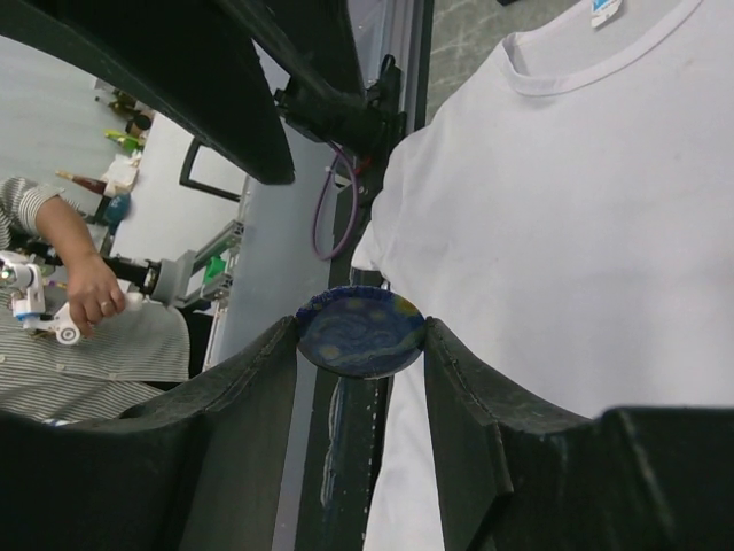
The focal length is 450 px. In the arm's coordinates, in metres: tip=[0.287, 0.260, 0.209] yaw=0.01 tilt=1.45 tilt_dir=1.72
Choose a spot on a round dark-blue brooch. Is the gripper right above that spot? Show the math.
Round dark-blue brooch: at (359, 333)
Going straight down, the gripper lands at: (359, 329)
Error right in the image ≈ 0.005 m
Error up in the image ≈ -0.004 m
Image right, in the arm's axes = (cos(yaw), sin(yaw)) = (cos(0.01), sin(0.01)) = (1.000, 0.010)
Image up, in the arm's axes = (-sin(yaw), cos(yaw)) = (-0.010, 1.000)
Move = error right × image right + error up × image up = 0.005 × (1.000, 0.010) + (-0.004) × (-0.010, 1.000) = (0.005, -0.004) m
New position = tip + move = (0.287, 0.260) + (0.005, -0.004) = (0.292, 0.256) m
Length of the move = √(0.005² + (-0.004)²) = 0.006 m
Lined up (within 0.02 m)? 0.006 < 0.02, so yes
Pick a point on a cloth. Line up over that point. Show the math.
Cloth: at (574, 230)
Going straight down, the gripper lands at: (359, 329)
Error right in the image ≈ -0.005 m, after correcting for the viewing angle (in raw pixels, the point is right of the landing spot)
Error up in the image ≈ 0.127 m
Image right, in the arm's axes = (cos(yaw), sin(yaw)) = (cos(0.01), sin(0.01)) = (1.000, 0.010)
Image up, in the arm's axes = (-sin(yaw), cos(yaw)) = (-0.010, 1.000)
Move = error right × image right + error up × image up = -0.005 × (1.000, 0.010) + 0.127 × (-0.010, 1.000) = (-0.006, 0.127) m
New position = tip + move = (0.287, 0.260) + (-0.006, 0.127) = (0.281, 0.387) m
Length of the move = √((-0.006)² + 0.127²) = 0.127 m
Lined up before moving (within 0.02 m)? 0.127 ≥ 0.02, so no
